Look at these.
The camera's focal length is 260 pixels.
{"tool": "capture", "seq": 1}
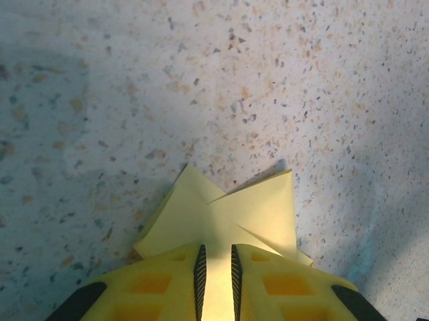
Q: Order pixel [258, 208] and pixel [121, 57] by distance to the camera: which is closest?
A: pixel [121, 57]
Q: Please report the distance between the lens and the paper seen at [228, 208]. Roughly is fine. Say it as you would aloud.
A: ten centimetres
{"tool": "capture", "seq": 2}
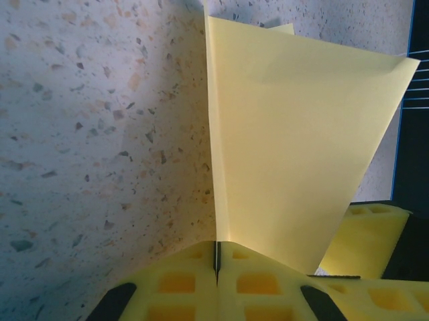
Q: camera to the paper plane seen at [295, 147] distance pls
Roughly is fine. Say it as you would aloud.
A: eleven centimetres
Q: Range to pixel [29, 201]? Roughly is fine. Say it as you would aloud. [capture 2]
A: six centimetres
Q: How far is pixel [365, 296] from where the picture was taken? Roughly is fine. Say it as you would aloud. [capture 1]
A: twenty centimetres
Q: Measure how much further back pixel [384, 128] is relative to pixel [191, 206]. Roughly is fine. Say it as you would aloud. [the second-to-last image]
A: seven centimetres
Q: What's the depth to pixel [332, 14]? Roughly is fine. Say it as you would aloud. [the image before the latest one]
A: eleven centimetres
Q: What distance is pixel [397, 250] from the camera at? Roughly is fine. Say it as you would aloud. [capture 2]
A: fourteen centimetres
